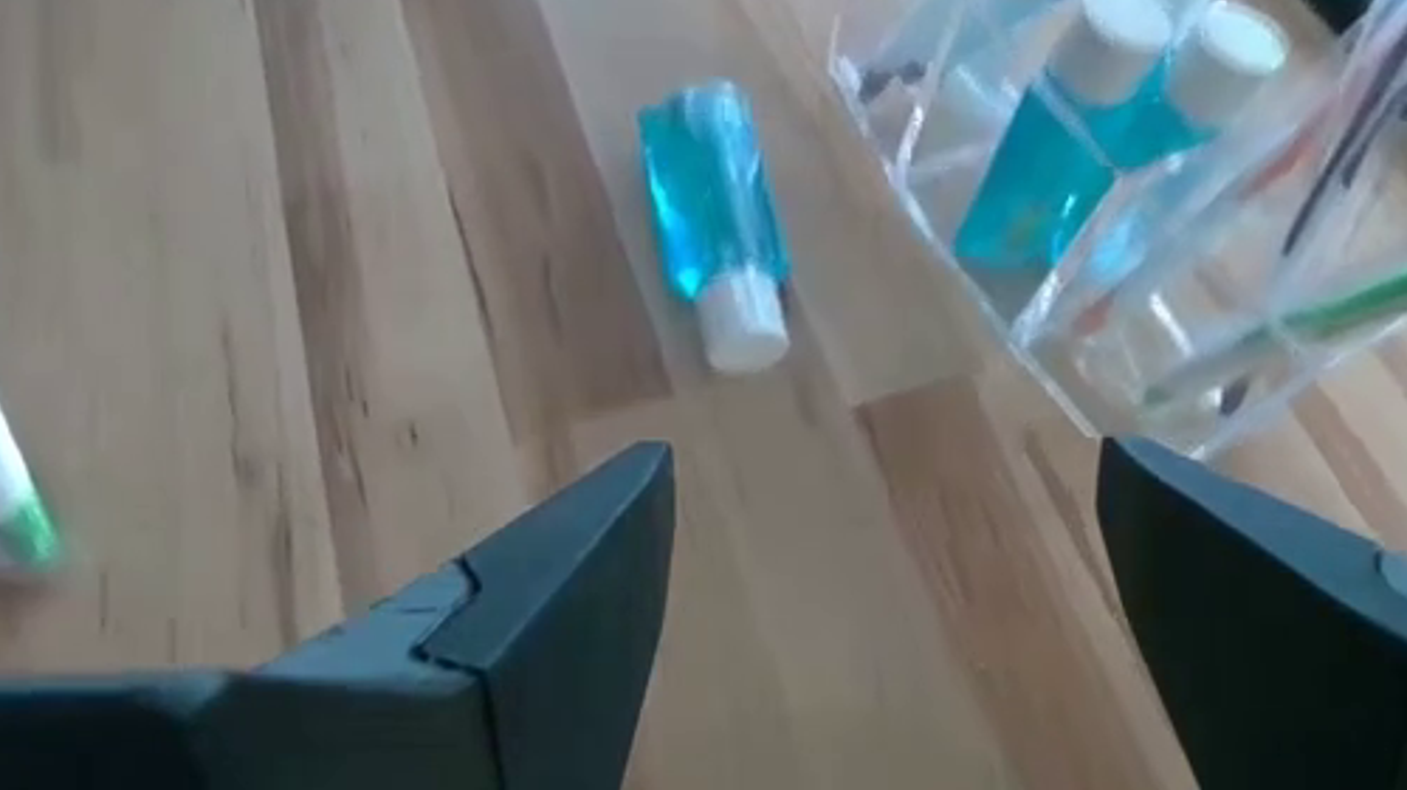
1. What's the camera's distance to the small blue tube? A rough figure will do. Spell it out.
Twenty-five centimetres.
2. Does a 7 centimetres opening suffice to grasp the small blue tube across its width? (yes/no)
Yes.
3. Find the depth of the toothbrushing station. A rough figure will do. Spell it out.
Twenty-one centimetres.
